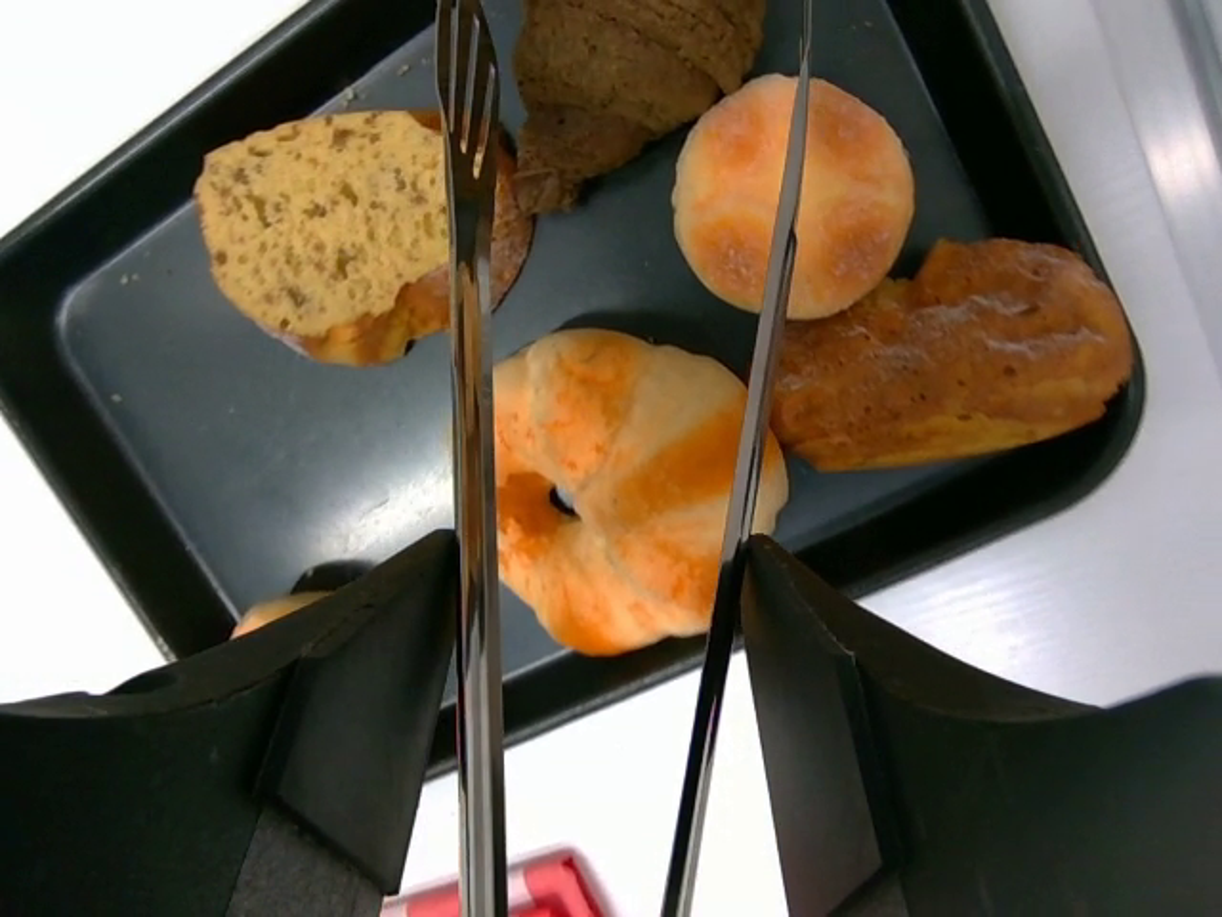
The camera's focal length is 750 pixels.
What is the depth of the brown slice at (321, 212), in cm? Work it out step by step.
Real size: about 7.6 cm
Edge pixels: (315, 119), (332, 361)
Size in pixels = sqrt((332 - 315)^2 + (361 - 119)^2) = 243 px
Depth = focal length * real size / size in pixels = 750 * 7.6 / 243 = 23.5 cm
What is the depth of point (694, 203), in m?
0.212
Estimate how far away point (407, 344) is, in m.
0.265
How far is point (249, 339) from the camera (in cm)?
27.6
